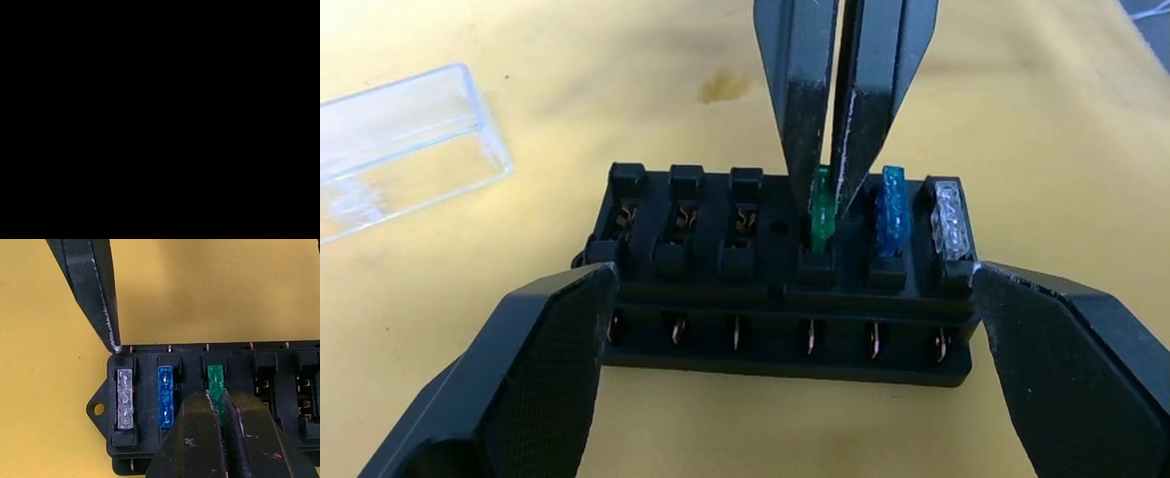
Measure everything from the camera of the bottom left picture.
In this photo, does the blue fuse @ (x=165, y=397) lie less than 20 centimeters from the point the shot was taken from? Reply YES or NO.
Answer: YES
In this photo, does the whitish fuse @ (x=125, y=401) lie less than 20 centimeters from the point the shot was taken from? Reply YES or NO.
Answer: YES
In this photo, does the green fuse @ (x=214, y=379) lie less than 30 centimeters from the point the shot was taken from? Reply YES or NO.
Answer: YES
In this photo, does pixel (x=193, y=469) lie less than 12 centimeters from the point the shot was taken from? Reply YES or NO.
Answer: YES
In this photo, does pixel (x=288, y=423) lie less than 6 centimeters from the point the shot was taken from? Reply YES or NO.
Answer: NO
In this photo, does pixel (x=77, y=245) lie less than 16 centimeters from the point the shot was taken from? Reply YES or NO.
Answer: YES
